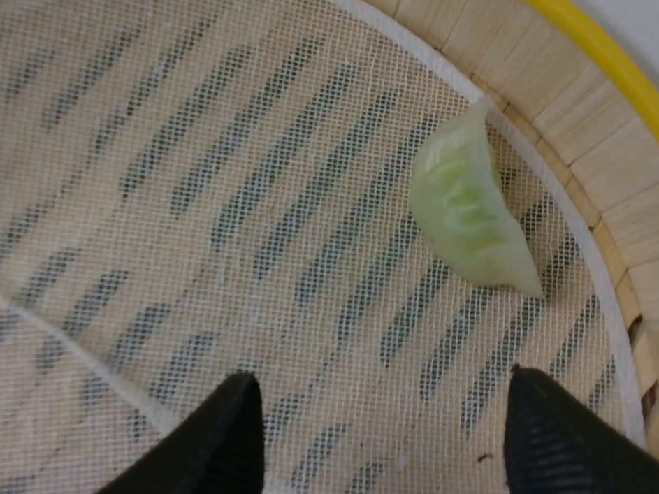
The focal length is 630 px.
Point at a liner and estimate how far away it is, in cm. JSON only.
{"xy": [184, 201], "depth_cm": 16.0}
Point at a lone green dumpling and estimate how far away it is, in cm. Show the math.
Position in the image: (467, 214)
Opposite edges: (443, 124), (486, 286)
Apparent span = √((486 − 443)² + (286 − 124)²) = 168 px
True span ≈ 4.4 cm
Depth = focal length × true span / apparent span = 630 × 4.4 / 168 = 16.5 cm
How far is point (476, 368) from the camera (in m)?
0.16
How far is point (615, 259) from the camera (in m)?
0.17
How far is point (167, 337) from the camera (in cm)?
15.3
